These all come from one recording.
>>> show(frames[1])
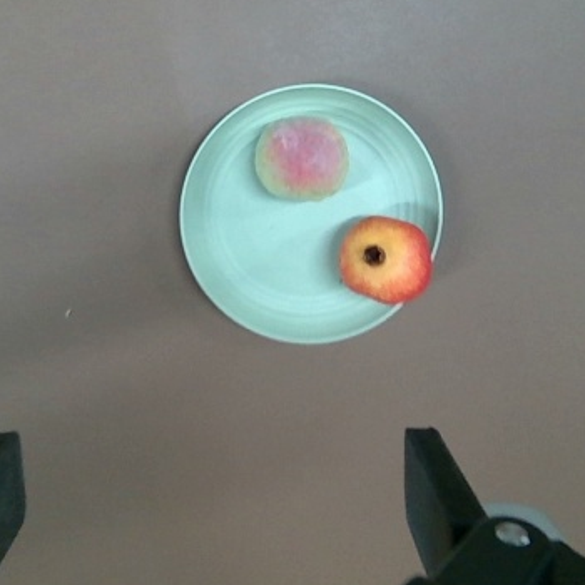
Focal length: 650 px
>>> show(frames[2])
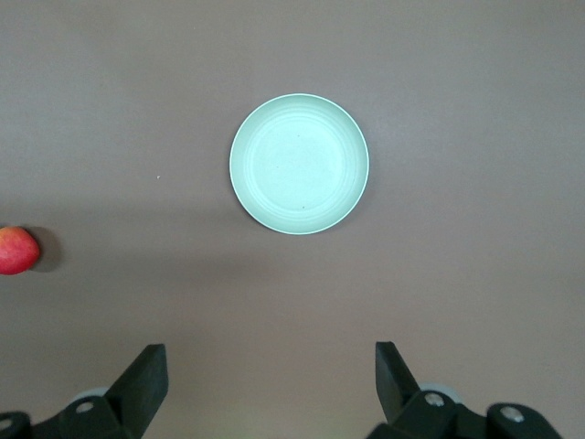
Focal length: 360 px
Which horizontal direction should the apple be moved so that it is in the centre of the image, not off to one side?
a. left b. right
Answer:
b. right
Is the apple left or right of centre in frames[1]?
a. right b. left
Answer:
a. right
